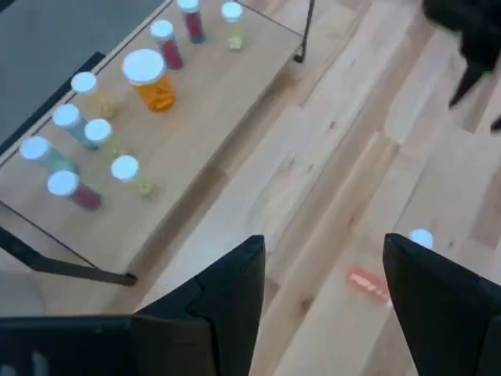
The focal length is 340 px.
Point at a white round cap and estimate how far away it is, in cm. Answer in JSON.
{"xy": [142, 63], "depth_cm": 37.7}
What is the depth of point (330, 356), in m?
0.395
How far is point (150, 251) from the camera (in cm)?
41.8
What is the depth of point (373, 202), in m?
0.464
